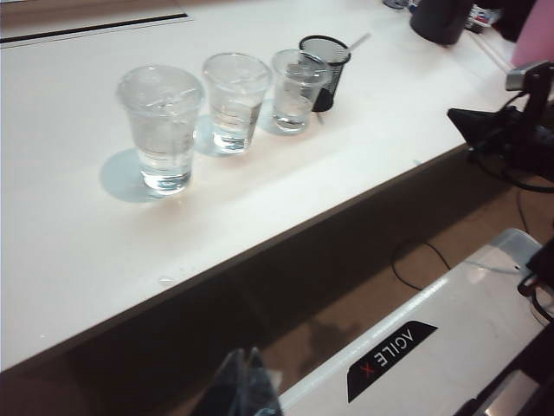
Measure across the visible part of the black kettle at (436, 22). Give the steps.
Real span: about 13.1 cm
Endpoints: (410, 22), (465, 22)
Apparent span = 465 - 410 = 55 px
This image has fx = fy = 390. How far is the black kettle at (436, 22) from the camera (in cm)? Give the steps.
Distance from the camera = focal length * real span / apparent span = 390 * 13.1 / 55 = 92.9 cm
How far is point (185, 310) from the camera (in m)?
1.199
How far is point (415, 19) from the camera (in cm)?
101.1
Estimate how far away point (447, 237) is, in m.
1.598
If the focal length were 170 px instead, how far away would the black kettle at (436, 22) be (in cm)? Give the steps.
Distance from the camera = focal length * real span / apparent span = 170 * 13.1 / 55 = 40.5 cm
